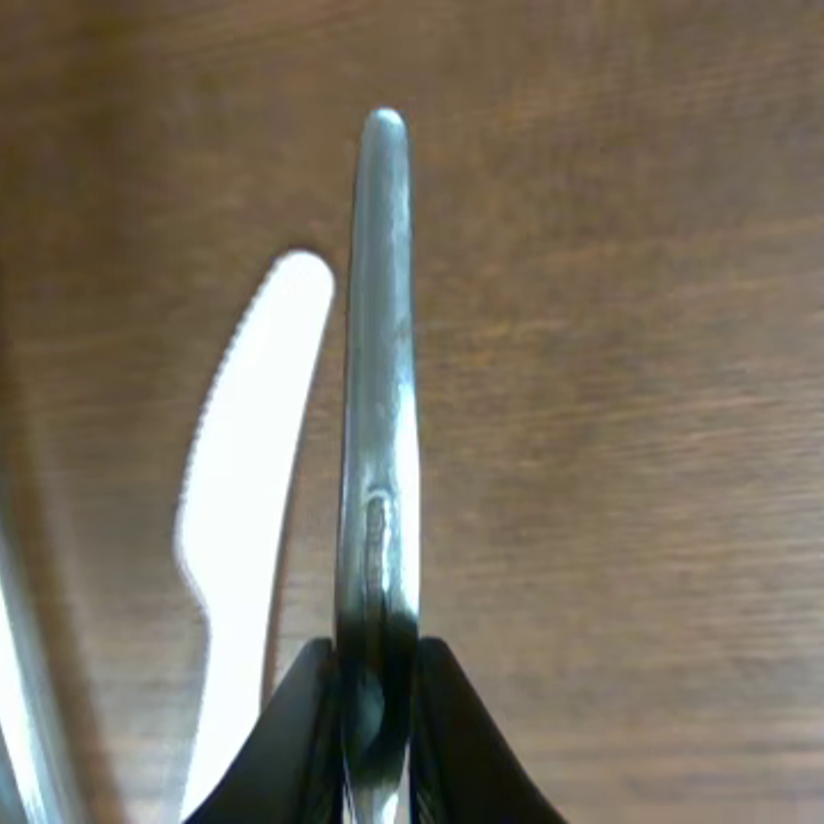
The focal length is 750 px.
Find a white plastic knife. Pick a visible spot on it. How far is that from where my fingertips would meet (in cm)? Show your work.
Where the fingertips would meet: pixel (375, 676), depth: about 9.5 cm
White plastic knife: pixel (246, 445), depth: about 15.4 cm
Ahead = object depth - fingertip depth = 15.4 - 9.5 = 5.9 cm
Right of the fingertips: about -2.7 cm
Down from the fingertips: about -2.7 cm
Distance = sqrt(ahead^2 + right^2 + down^2) = sqrt(5.9^2 + (-2.7)^2 + (-2.7)^2) = 7.0 cm
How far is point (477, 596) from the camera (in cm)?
15.3
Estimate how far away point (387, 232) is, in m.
0.135
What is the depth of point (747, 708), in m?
0.147
